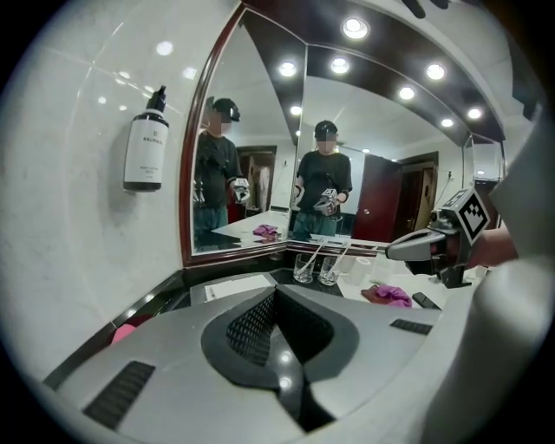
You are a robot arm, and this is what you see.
closer one? pixel (180, 262) / pixel (166, 186) Pixel (166, 186) is closer to the camera.
By how much does the camera's distance to pixel (166, 231) exceed its distance to pixel (243, 302) in cm? Approximately 18.3 cm.
How far away from the viewer does pixel (314, 252) sit in cm? I'd say 52.5 cm.
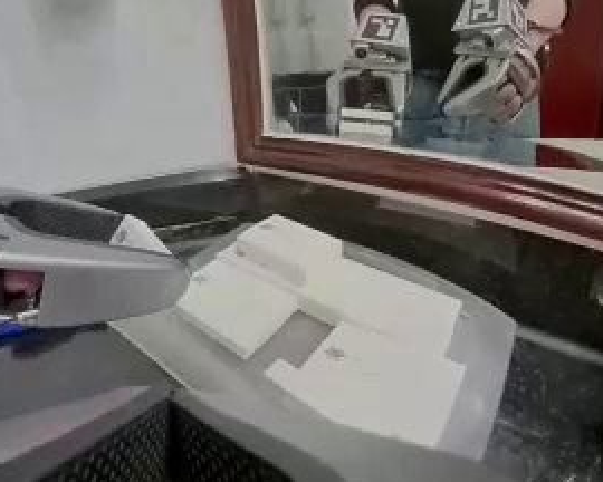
closer one? pixel (152, 427) / pixel (367, 18) Pixel (152, 427) is closer to the camera.
By how much does the camera's distance to pixel (458, 295) exceed its distance to pixel (353, 396) in cm? Approximately 8.2 cm.
How far away from the viewer does pixel (157, 130) sit in cm? I'd say 31.1 cm.
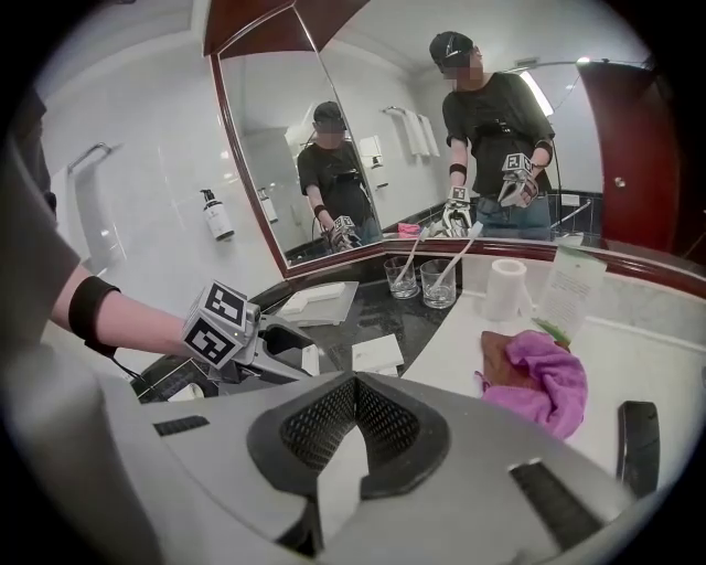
closer one? pixel (313, 305) / pixel (273, 350) Pixel (273, 350) is closer to the camera.
By how much does the camera's distance to pixel (329, 341) exceed its distance to pixel (383, 353) in cm? Approximately 11.0 cm.
How far away from the viewer does pixel (276, 228) sit in cm? I'd say 53.3 cm.
